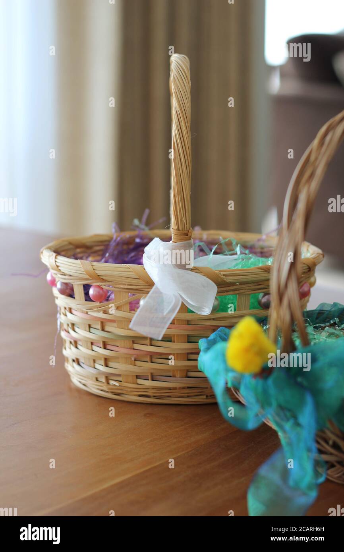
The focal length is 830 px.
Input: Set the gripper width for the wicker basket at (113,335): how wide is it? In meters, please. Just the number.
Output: 0.250
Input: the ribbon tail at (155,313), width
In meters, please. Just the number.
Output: 0.029
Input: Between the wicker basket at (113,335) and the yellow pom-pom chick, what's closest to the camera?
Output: yellow pom-pom chick
